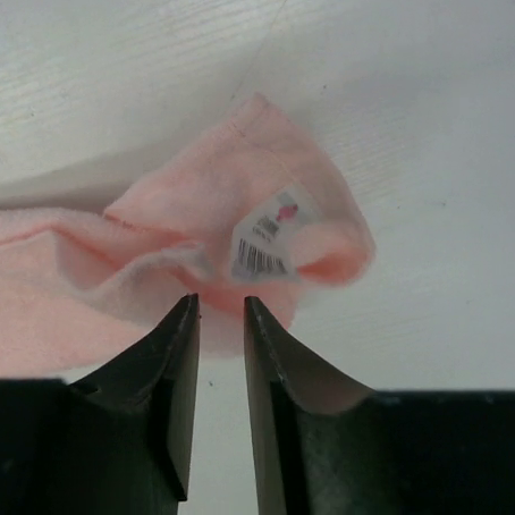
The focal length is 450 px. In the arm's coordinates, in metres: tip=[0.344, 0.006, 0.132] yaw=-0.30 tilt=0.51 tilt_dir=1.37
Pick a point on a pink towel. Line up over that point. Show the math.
Pink towel: at (35, 290)
Spot straight below the gripper: (232, 215)
Error right in the image ~ -0.125 m
Error up in the image ~ -0.055 m
Image right, in the arm's axes = (cos(yaw), sin(yaw)) = (cos(-0.30), sin(-0.30)) = (0.955, -0.296)
Image up, in the arm's axes = (-sin(yaw), cos(yaw)) = (0.296, 0.955)
Move = error right * image right + error up * image up = -0.125 * (0.955, -0.296) + (-0.055) * (0.296, 0.955) = (-0.136, -0.016) m
Target = tip + move = (0.344, 0.006) + (-0.136, -0.016) = (0.208, -0.010) m
Length of the move = sqrt((-0.136)**2 + (-0.016)**2) = 0.137 m
Lined up already (within 0.02 m)? 0.137 >= 0.02, so no
